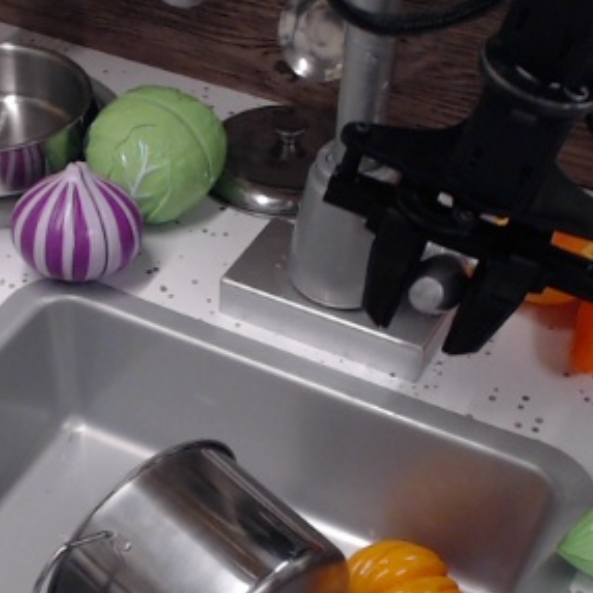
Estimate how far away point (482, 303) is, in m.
0.43
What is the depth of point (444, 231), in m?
0.43
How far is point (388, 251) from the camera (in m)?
0.43
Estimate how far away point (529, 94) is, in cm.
37.0
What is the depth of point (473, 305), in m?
0.46
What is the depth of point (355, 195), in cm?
43.1
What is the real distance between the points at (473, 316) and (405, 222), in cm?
4.6
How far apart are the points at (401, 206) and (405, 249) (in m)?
0.01
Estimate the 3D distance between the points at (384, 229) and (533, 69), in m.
0.08
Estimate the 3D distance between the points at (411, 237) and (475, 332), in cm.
4.6
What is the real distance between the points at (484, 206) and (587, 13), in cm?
7.3
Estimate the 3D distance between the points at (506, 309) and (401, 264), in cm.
3.9
